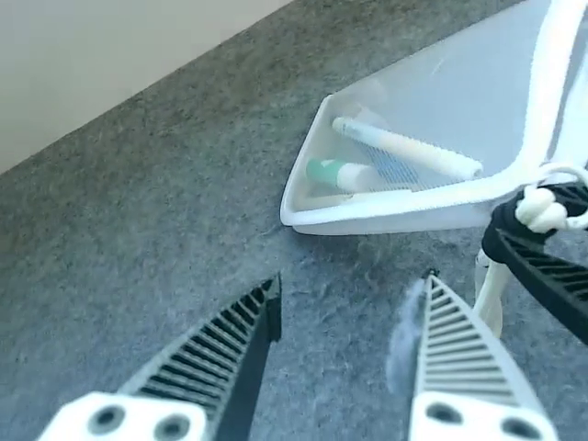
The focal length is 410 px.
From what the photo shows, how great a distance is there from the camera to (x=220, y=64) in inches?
17.20

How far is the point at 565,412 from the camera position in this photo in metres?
0.239

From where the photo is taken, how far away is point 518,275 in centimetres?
13.8

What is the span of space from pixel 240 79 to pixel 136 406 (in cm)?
38.6

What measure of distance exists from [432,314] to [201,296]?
25.6cm

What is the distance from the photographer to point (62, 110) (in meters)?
0.440

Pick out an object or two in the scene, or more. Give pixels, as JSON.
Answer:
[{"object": "green-tipped stick", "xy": [344, 174]}, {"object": "white pen", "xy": [409, 152]}]

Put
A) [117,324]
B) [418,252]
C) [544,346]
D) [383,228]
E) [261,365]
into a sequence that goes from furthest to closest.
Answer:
[117,324] > [418,252] > [544,346] > [383,228] > [261,365]

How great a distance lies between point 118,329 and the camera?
0.341 m

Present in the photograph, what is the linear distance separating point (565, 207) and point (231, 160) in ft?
0.937

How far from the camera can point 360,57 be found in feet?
1.281

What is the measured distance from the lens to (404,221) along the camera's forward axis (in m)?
0.198

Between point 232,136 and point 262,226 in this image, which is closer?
point 262,226

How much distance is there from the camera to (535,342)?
10.13 inches

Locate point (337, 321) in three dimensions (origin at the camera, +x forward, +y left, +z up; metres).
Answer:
(0.294, -0.032, -0.072)

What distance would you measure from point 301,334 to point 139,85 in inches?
12.88

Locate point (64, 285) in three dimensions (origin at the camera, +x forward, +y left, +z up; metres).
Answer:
(0.374, 0.204, -0.059)

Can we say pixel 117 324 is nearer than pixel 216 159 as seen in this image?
Yes
